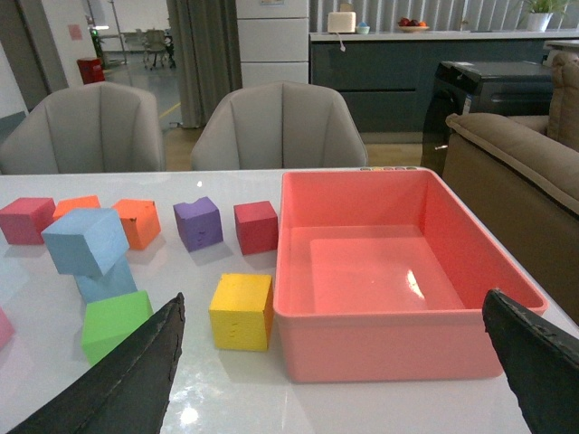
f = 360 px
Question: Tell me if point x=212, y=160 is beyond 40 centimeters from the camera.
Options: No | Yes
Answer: Yes

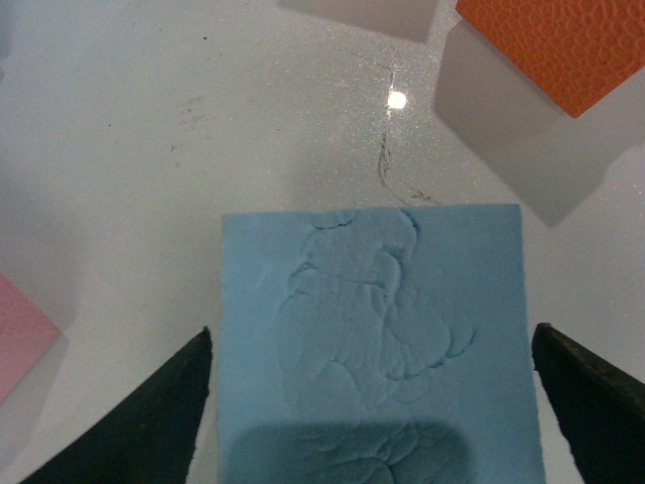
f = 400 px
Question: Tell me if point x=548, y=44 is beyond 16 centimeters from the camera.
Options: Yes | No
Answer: No

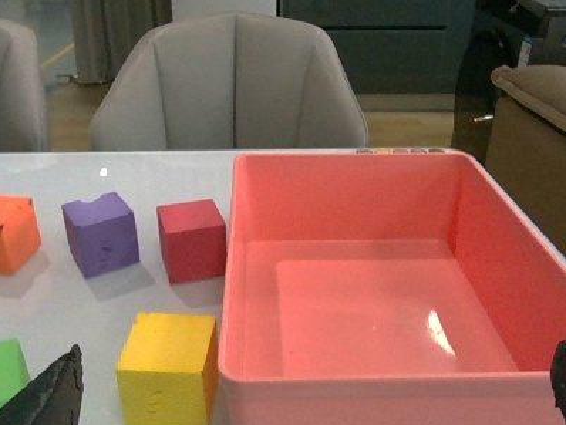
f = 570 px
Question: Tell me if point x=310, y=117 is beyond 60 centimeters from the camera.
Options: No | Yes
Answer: Yes

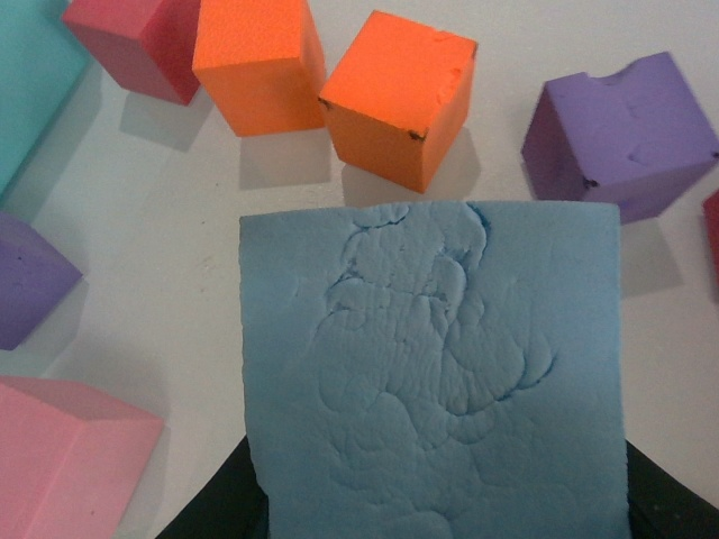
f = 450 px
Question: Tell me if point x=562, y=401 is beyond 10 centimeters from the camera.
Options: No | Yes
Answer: No

